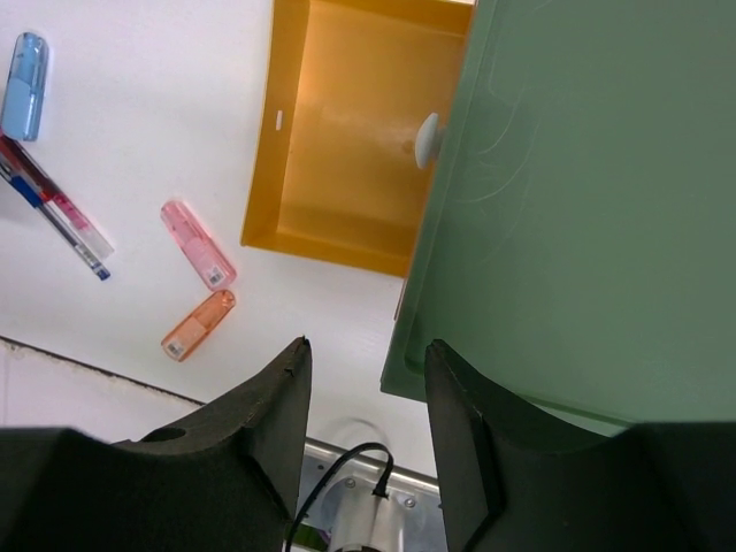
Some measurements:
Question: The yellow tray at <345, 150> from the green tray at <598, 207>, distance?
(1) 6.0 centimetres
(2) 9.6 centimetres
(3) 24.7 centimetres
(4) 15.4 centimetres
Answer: (3)

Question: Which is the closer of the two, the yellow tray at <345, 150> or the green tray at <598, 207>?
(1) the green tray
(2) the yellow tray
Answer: (1)

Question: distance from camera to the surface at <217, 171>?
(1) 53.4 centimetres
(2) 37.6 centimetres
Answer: (2)

